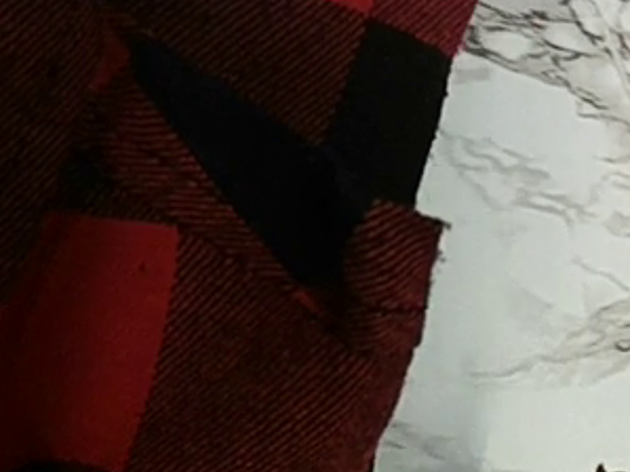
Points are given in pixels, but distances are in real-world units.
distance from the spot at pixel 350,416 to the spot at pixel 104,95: 57 mm.
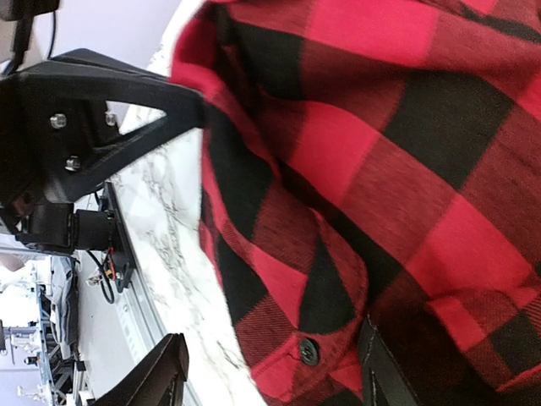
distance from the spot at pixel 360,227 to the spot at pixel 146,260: 279 mm.
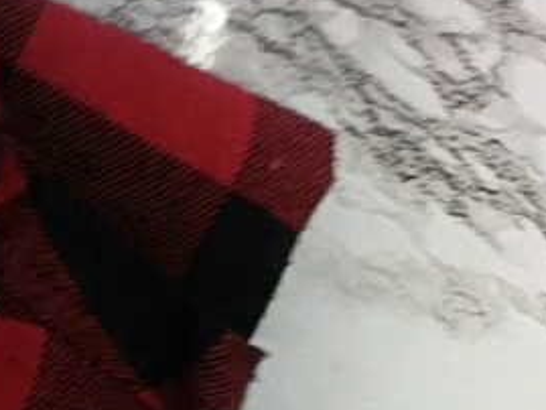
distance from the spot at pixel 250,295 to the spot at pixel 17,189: 42 mm.
